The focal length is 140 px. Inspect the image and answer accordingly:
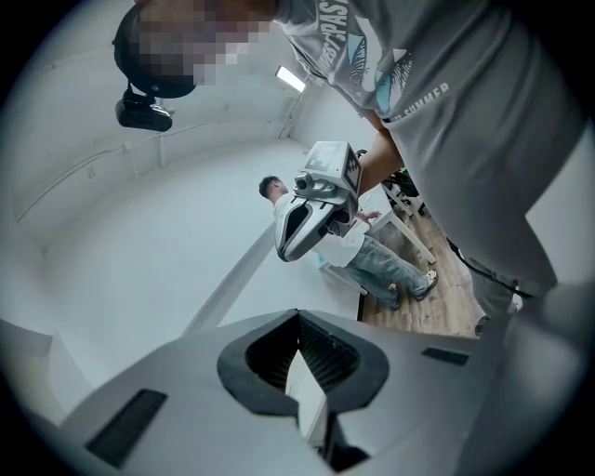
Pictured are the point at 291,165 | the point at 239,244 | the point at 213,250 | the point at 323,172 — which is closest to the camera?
the point at 323,172

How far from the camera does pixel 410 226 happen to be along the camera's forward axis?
1.496 metres

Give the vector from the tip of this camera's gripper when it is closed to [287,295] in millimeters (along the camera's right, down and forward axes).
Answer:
(-100, 460, 1103)

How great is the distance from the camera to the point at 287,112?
9.290 ft

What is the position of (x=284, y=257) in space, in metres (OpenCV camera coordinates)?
(-0.019, 0.026, 0.193)

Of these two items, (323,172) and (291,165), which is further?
(291,165)

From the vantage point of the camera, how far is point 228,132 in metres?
1.885

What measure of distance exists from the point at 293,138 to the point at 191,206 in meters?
3.907

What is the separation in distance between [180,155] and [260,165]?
1.204 m

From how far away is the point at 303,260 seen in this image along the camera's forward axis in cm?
151.7

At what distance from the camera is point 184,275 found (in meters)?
0.782

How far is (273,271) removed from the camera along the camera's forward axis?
129.4 centimetres

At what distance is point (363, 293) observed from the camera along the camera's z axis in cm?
154.7

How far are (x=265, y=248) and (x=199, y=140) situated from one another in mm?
1856

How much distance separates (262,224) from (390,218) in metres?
1.116

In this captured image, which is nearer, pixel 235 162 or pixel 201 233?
pixel 201 233

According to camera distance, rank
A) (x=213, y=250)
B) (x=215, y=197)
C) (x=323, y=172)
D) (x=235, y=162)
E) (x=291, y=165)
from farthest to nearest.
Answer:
(x=291, y=165), (x=235, y=162), (x=215, y=197), (x=213, y=250), (x=323, y=172)

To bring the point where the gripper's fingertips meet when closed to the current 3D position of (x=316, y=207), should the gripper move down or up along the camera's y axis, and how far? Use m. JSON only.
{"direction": "up", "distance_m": 0.099}

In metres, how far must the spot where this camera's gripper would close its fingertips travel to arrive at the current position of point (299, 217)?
0.149

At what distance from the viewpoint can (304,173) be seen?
0.209 meters

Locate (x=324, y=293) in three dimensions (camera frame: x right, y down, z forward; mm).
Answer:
(278, 567, 1377)

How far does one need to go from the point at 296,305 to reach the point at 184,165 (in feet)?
6.933

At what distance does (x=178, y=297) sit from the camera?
2.254 ft

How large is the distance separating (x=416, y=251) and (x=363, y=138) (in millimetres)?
3232

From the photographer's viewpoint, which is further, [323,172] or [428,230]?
[428,230]

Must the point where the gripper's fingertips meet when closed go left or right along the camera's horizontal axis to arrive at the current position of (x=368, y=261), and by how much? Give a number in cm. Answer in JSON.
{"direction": "right", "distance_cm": 52.0}

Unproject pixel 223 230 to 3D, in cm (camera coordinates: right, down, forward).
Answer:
(-64.6, -7.3, 113.5)
